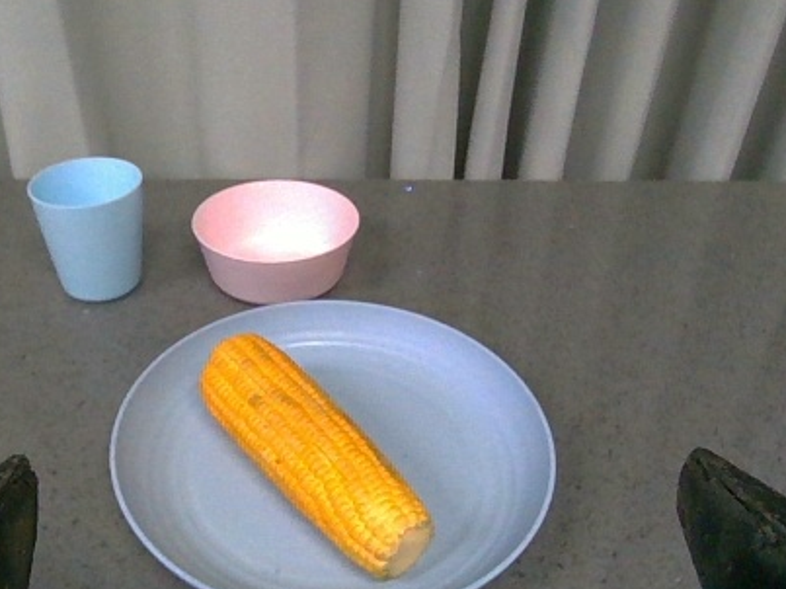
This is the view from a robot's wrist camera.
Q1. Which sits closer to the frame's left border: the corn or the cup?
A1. The cup

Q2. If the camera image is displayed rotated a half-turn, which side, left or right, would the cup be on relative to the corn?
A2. Right

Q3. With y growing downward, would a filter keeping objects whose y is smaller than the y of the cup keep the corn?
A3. No

